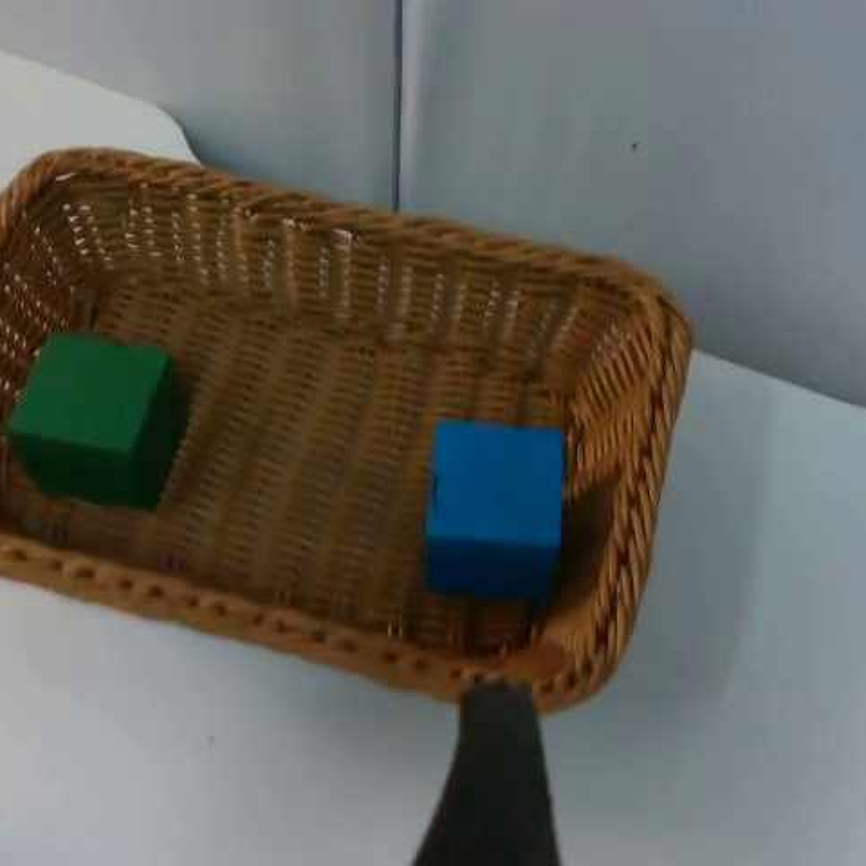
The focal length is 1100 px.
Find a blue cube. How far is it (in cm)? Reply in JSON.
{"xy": [498, 477], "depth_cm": 40.4}
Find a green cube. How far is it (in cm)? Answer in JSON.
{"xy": [96, 424], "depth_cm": 41.6}
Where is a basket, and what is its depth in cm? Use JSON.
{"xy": [325, 329], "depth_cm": 49.8}
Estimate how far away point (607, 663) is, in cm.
37.2
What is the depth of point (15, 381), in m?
0.474
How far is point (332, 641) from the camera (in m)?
0.375
